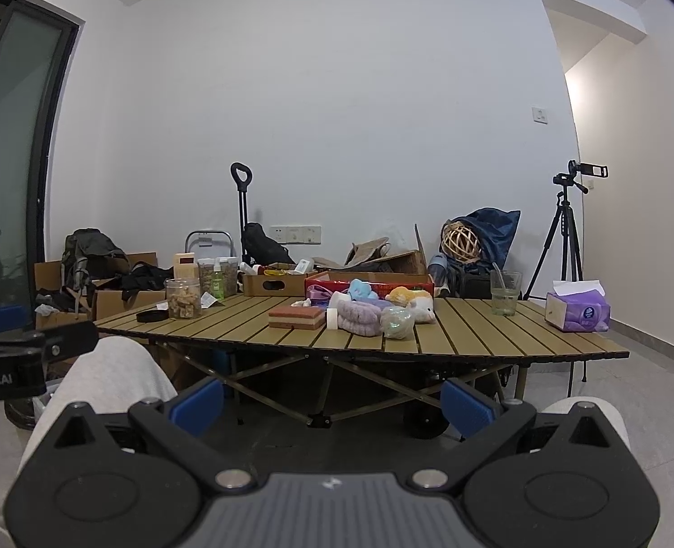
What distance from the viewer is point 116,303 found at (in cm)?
110.8

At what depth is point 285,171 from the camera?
1.625 metres

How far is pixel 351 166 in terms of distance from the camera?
1.577 metres

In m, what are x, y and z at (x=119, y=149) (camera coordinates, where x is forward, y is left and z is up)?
(1.733, 1.396, 0.838)

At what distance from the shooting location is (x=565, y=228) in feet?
3.829

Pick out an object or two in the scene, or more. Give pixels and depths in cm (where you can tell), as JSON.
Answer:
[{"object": "pale crinkled ball", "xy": [397, 322], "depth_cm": 57.0}, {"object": "lilac rolled towel", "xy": [357, 317], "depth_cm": 59.7}, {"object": "blue plush", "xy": [362, 288], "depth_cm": 77.1}, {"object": "red-brown sponge block", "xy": [298, 317], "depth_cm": 65.5}, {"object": "yellow-white plush", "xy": [414, 305]}, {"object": "slatted table", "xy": [490, 332], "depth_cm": 60.5}]

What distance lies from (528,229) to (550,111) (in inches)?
27.44

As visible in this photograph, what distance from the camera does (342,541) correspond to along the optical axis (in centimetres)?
3.8

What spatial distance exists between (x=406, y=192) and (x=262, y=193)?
71.5 centimetres

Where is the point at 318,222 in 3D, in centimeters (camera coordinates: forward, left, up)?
(162.5, 9.0, 25.1)

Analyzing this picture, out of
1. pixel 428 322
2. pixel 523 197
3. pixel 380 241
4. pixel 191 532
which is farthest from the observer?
pixel 523 197

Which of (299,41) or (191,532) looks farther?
(299,41)

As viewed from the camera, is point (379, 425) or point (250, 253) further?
point (250, 253)

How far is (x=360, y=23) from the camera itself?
1.492 meters

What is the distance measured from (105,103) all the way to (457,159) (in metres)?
2.303

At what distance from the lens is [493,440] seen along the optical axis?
0.064m

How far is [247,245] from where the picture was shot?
1.440 metres

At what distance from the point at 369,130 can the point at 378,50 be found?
499mm
